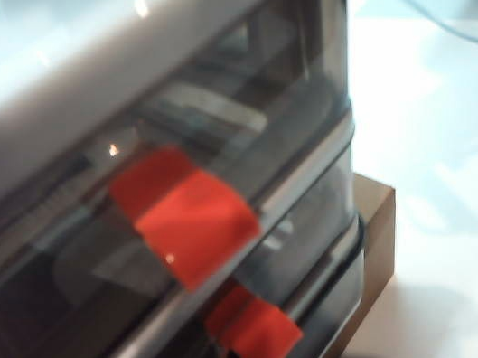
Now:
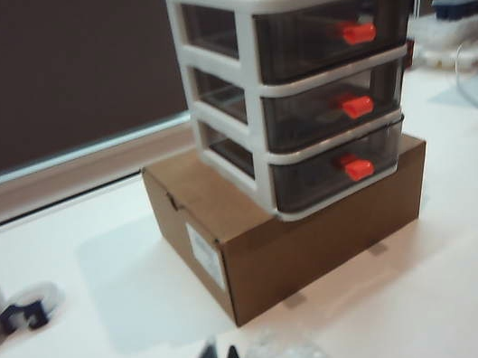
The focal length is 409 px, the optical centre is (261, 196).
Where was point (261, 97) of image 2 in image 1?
out of view
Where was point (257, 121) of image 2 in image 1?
out of view
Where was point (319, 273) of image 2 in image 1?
out of view
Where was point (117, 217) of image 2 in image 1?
out of view
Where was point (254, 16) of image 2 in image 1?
out of view
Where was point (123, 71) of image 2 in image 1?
out of view
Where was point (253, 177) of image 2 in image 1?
out of view
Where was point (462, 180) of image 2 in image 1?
[438, 172]
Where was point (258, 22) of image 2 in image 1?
out of view
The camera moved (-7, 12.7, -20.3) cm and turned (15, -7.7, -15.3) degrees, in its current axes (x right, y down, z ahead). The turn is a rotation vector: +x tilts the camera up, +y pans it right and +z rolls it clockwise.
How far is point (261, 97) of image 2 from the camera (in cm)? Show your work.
Match in image 1: out of view, so can't triangulate
Depth by eye ~ 27.5 cm
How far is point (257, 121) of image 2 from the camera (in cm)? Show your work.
Match in image 1: out of view, so can't triangulate
Depth by eye ~ 28.9 cm
